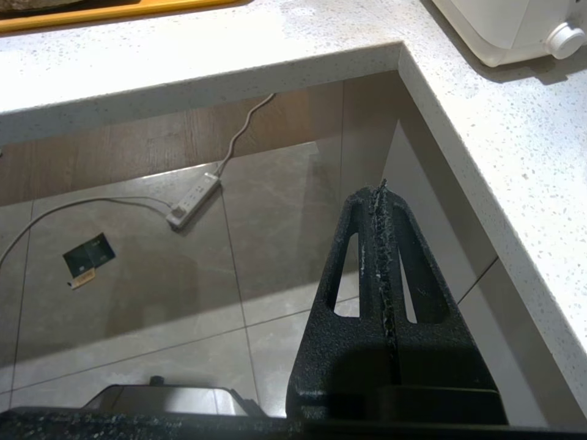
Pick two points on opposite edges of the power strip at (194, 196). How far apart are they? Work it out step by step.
True span ≈ 21.6 cm
Opposite edges: (170, 225), (213, 175)
Span in the image = sqrt((213 - 170)^2 + (225 - 175)^2) = 66 px
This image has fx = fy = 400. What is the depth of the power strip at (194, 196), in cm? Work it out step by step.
Depth = focal length * true span / span in the image = 400 * 21.6 / 66 = 130.9 cm
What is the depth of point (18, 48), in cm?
38.9
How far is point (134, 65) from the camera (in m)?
0.383
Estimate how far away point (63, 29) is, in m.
0.407
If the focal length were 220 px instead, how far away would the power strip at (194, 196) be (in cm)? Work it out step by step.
Depth = focal length * true span / span in the image = 220 * 21.6 / 66 = 72.0 cm
